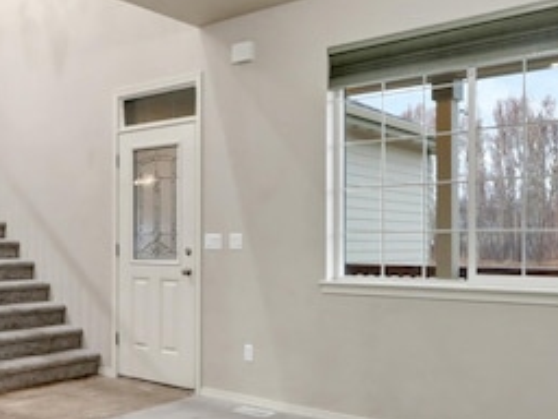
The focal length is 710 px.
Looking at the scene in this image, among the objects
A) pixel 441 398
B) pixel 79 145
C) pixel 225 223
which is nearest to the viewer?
pixel 441 398

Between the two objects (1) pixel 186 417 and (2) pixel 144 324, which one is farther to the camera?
(2) pixel 144 324

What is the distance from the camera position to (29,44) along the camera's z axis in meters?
6.44

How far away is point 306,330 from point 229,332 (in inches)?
25.7

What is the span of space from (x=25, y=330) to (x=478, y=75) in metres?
3.98

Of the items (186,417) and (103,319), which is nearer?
(186,417)

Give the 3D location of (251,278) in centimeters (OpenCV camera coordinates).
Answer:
(-18, 46, 473)

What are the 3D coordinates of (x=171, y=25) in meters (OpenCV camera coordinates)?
(-0.80, -1.36, 5.34)

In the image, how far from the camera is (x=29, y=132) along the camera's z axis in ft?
21.1

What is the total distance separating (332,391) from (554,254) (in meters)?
1.55

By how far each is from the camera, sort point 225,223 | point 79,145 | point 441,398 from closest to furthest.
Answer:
1. point 441,398
2. point 225,223
3. point 79,145

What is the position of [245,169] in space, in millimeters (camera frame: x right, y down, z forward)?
(-226, -265, 4770)

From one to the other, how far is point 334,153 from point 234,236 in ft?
3.07

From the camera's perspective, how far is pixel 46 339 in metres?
5.56

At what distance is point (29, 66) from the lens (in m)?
6.43

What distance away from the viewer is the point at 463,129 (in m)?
4.00

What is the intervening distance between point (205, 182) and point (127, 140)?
0.96m

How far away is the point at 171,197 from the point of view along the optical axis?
5336 millimetres

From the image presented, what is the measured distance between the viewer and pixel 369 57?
4.26 m

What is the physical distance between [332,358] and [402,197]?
107cm

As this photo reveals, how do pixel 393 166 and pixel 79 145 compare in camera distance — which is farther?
pixel 79 145

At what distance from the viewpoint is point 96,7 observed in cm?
584

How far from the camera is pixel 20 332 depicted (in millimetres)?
5517
